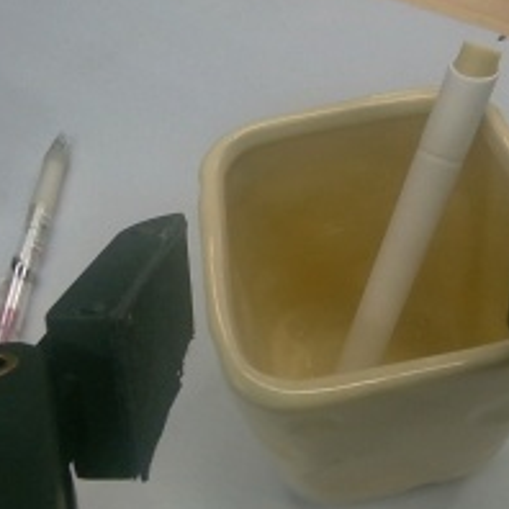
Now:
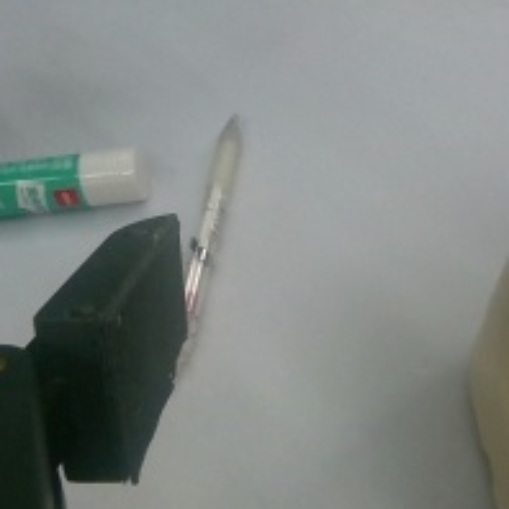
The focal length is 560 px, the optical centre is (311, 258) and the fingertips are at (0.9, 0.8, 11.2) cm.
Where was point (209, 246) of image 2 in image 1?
[31, 263]
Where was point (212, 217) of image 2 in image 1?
[33, 235]
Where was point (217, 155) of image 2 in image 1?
[41, 175]
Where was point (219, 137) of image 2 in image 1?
[45, 157]
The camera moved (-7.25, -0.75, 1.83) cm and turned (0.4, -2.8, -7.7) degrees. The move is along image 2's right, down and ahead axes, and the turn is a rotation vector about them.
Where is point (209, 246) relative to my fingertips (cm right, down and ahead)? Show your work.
Match in image 1: (31, 263)
Lens distortion: small
Corrected for the turn = (31, 263) rotated by (-0.4, 2.8, 7.7) degrees = (66, 232)
Shift in x = 66 - 209 = -143 px
Pixels from centre = 66 - 311 = -245 px
Depth = (focal length * move right - pixels from centre * move ahead) / shift = (560 * (-7.25) - (-245) * 1.83) / (-143) = (-4060 - (-448.35)) / (-143) = -3611.65 / (-143) = 25.3 cm
Right of the camera = (x - centre x) * depth / focal length = (209 - 311) * 25.3 / 560 = -4.6 cm
Down from the camera = (y - centre y) * depth / focal length = (246 - 258) * 25.3 / 560 = -0.5 cm
Offset = (right, down, depth) - fingertips = (-4.6, -0.5, 25.3) - (0.9, 0.8, 11.2) = (-5.5, -1.3, 14.1) cm
Would closing now pinch that exact spot? no
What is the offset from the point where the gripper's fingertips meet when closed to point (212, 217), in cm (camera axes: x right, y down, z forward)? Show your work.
Match in image 1: (33, 235)
Lens distortion: small
Corrected for the turn = (33, 235) rotated by (-0.4, 2.8, 7.7) degrees = (72, 205)
Shift in x = 72 - 212 = -140 px
Pixels from centre = 72 - 311 = -239 px
Depth = (focal length * move right - pixels from centre * move ahead) / shift = (560 * (-7.25) - (-239) * 1.83) / (-140) = (-4060 - (-437.37)) / (-140) = -3622.63 / (-140) = 25.9 cm
Right of the camera = (x - centre x) * depth / focal length = (212 - 311) * 25.9 / 560 = -4.6 cm
Down from the camera = (y - centre y) * depth / focal length = (217 - 258) * 25.9 / 560 = -1.9 cm
Offset = (right, down, depth) - fingertips = (-4.6, -1.9, 25.9) - (0.9, 0.8, 11.2) = (-5.5, -2.7, 14.7) cm
Would closing now pinch that exact spot? no
